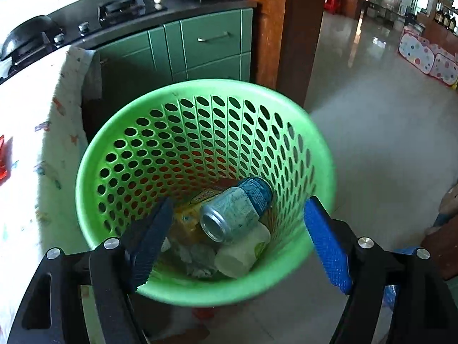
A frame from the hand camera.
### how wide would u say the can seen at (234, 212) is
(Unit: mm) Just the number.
68

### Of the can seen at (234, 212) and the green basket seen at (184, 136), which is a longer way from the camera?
green basket

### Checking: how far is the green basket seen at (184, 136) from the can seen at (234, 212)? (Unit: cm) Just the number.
14.0

